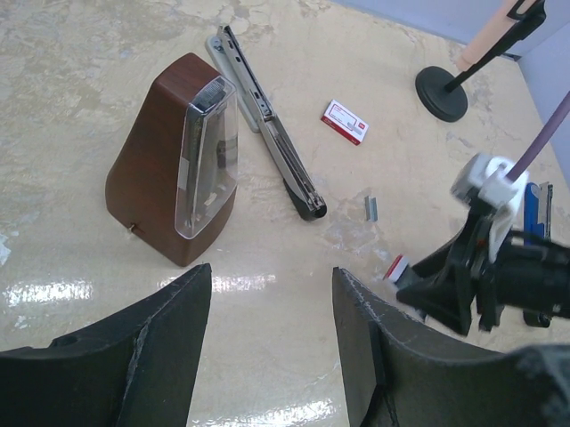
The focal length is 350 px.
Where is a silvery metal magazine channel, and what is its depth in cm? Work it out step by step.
Position in the image: (224, 49)
Opposite edges: (217, 35), (316, 218)
Apparent size = sqrt((316 - 217)**2 + (218 - 35)**2) = 208 px
True size ~ 27.4 cm
Depth = focal length * true size / apparent size = 350 * 27.4 / 208 = 46.1 cm
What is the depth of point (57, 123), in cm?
35.4
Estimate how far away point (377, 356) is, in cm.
7.8
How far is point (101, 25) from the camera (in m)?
0.41
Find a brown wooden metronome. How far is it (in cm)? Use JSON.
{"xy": [173, 175], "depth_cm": 24.2}
